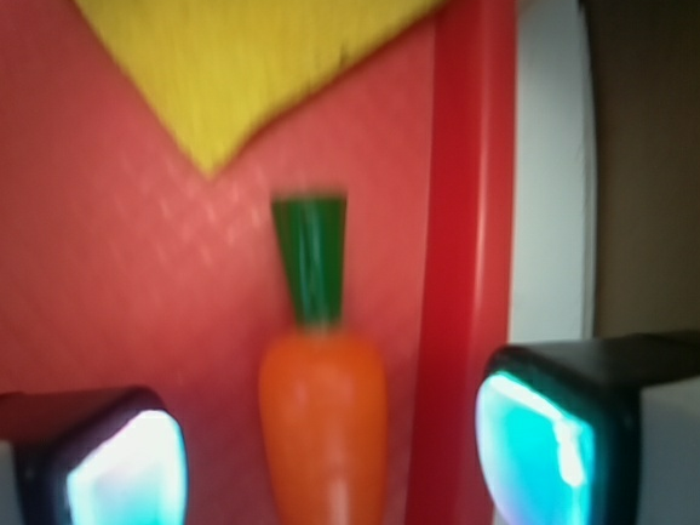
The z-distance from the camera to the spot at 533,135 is 13 cm.
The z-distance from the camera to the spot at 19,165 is 10 cm.
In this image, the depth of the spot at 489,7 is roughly 11 cm.
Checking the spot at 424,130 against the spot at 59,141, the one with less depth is the spot at 59,141.
